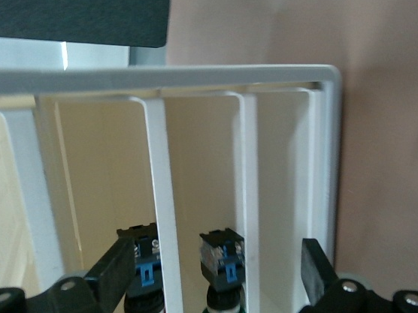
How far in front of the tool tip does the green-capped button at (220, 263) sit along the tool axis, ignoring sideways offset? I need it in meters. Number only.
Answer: 0.066
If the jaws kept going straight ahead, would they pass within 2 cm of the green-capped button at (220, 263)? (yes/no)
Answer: No.
